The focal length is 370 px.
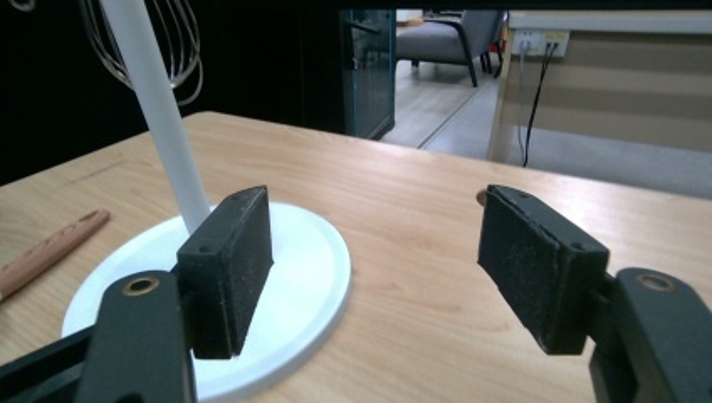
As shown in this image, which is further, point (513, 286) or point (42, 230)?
point (42, 230)

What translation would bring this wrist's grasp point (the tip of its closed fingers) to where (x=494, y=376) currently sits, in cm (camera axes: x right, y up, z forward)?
(7.5, -9.9, 10.4)

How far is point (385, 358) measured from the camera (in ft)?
0.756

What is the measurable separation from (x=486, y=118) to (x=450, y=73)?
4.282 feet

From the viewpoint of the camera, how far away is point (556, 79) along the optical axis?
128.6cm

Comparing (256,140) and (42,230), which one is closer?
(42,230)

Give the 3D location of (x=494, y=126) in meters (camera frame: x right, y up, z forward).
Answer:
(0.572, 0.304, 1.492)

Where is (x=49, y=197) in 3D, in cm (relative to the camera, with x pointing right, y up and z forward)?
(-35.7, 0.4, 42.4)

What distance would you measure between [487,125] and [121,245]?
7.734 feet

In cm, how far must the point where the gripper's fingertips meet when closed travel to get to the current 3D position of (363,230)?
23.2

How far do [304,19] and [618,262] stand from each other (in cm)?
136.7

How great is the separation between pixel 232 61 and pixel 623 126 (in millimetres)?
1490

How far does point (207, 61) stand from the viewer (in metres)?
1.457

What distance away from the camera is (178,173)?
233mm

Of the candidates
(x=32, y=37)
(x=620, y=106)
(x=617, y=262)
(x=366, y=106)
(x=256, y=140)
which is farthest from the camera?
(x=366, y=106)

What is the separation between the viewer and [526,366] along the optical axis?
221mm

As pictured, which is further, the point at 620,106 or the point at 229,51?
the point at 229,51

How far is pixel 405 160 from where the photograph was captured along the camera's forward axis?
0.465 metres

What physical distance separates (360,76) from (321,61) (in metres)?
0.256

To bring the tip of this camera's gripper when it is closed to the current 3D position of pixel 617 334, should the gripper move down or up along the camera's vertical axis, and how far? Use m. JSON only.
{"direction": "down", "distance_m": 0.018}

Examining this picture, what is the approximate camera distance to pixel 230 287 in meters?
0.073

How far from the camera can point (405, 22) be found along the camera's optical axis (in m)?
3.358

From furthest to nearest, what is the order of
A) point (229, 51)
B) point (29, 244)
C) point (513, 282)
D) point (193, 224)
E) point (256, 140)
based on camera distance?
1. point (229, 51)
2. point (256, 140)
3. point (29, 244)
4. point (193, 224)
5. point (513, 282)

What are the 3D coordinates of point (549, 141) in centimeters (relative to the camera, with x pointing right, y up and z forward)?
(113.5, 34.4, 211.4)

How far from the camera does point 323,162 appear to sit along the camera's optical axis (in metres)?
0.470

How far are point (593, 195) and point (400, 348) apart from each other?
28.3cm

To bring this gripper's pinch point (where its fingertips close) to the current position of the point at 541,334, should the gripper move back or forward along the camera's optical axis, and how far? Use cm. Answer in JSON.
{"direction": "back", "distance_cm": 3.4}
